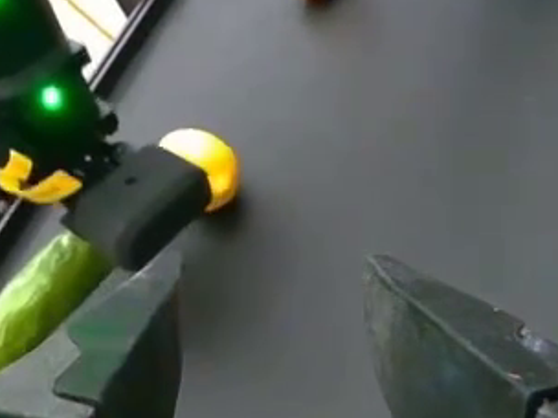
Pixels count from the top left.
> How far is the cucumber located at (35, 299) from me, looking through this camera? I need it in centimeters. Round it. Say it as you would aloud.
Thirty-six centimetres.
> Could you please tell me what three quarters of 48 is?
It is 36.
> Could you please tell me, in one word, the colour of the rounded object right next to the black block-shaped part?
Yellow
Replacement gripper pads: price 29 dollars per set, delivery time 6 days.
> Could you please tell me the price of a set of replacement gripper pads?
29 dollars per set
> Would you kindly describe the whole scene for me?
Two dark gripper jaws reach in from the bottom over a plain dark grey surface. On the left is black equipment with a small glowing light, close to a rounded yellow object and a long, shiny green item. A small part of a reddish-brown object shows at the top edge.
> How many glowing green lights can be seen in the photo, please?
There is one glowing green light.
